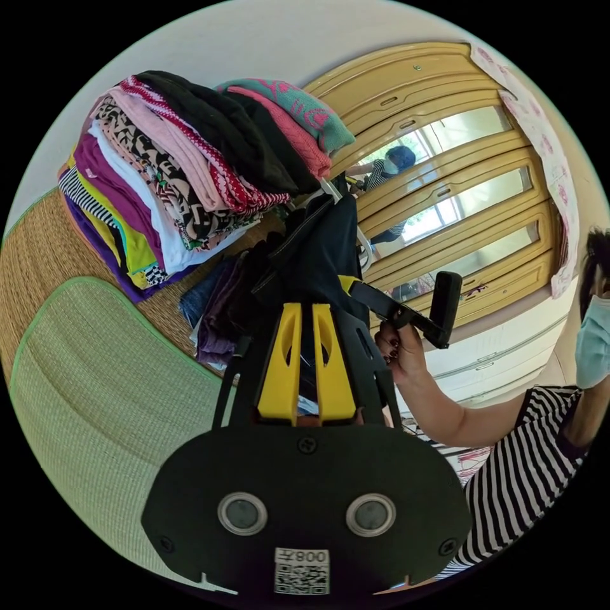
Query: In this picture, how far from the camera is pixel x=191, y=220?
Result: Roughly 6.8 in.
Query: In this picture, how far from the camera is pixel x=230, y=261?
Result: Roughly 15.7 in.
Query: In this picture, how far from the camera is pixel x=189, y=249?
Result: Roughly 7.8 in.
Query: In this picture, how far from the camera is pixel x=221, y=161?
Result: Roughly 5.4 in.
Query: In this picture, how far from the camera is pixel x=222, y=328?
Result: Roughly 11.8 in.
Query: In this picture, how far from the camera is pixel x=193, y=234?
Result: Roughly 6.9 in.
